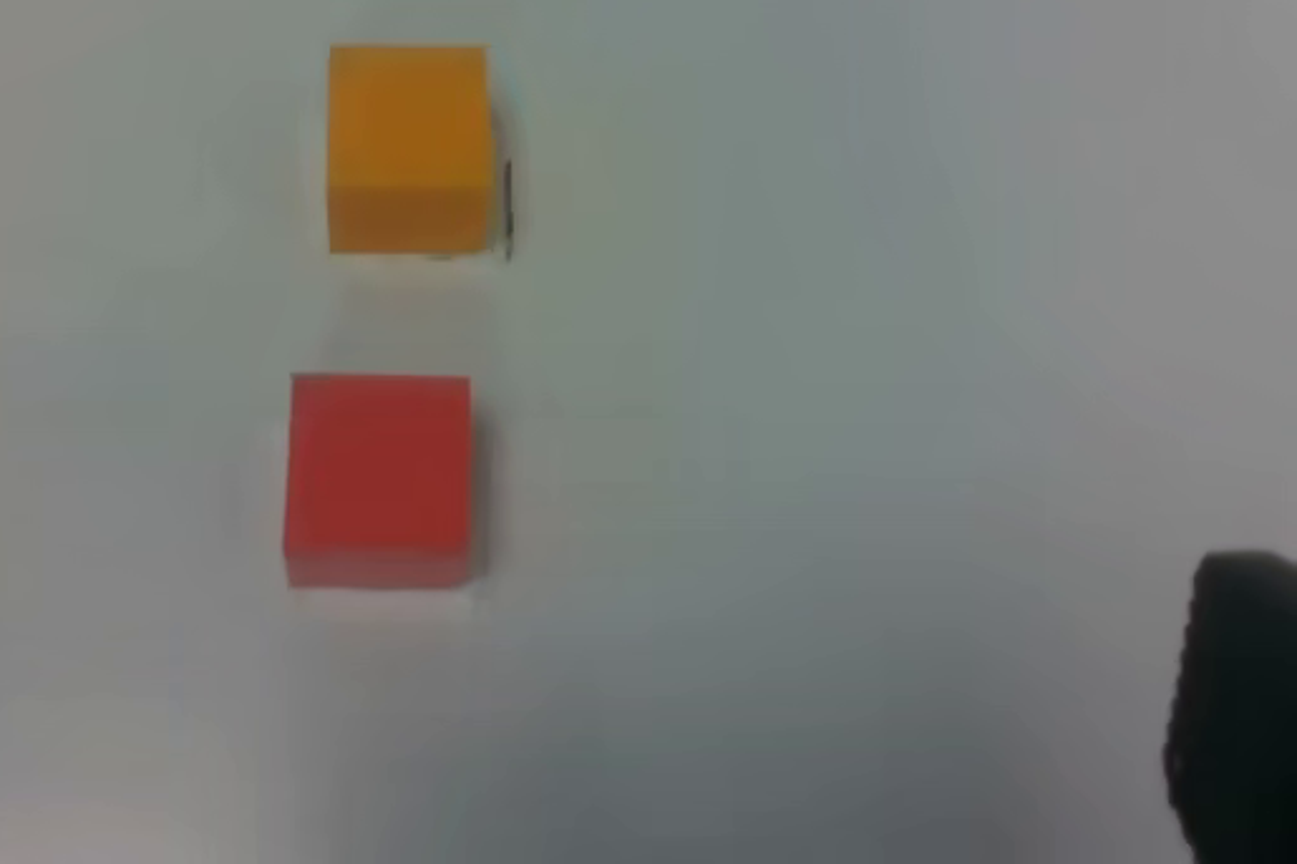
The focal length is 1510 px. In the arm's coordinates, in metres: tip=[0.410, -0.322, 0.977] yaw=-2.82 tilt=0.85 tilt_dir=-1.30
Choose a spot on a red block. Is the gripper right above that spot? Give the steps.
Red block: pixel (381, 479)
Spot straight below the gripper: below the image
Offset right in the image ≈ -0.016 m
Offset up in the image ≈ 0.079 m
Image right, in the arm's axes = (cos(yaw), sin(yaw)) = (cos(-2.82), sin(-2.82)) = (-0.949, -0.316)
Image up, in the arm's axes = (-sin(yaw), cos(yaw)) = (0.316, -0.949)
Move = offset right * image right + offset up * image up = -0.016 * (-0.949, -0.316) + 0.079 * (0.316, -0.949) = (0.040, -0.070) m
Goal = tip + move = (0.410, -0.322) + (0.040, -0.070) = (0.450, -0.392) m
Length of the move = sqrt(0.040^2 + (-0.070)^2) = 0.081 m
Lined up (within 0.02 m)? 0.081 >= 0.02, so no
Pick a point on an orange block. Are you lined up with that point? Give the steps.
Orange block: pixel (406, 147)
Spot straight below the gripper: below the image
Offset right in the image ≈ -0.011 m
Offset up in the image ≈ 0.162 m
Image right, in the arm's axes = (cos(yaw), sin(yaw)) = (cos(-2.82), sin(-2.82)) = (-0.949, -0.316)
Image up, in the arm's axes = (-sin(yaw), cos(yaw)) = (0.316, -0.949)
Move = offset right * image right + offset up * image up = -0.011 * (-0.949, -0.316) + 0.162 * (0.316, -0.949) = (0.062, -0.150) m
Goal = tip + move = (0.410, -0.322) + (0.062, -0.150) = (0.472, -0.472) m
Length of the move = sqrt(0.062^2 + (-0.150)^2) = 0.162 m
Lined up (within 0.02 m)? 0.162 >= 0.02, so no
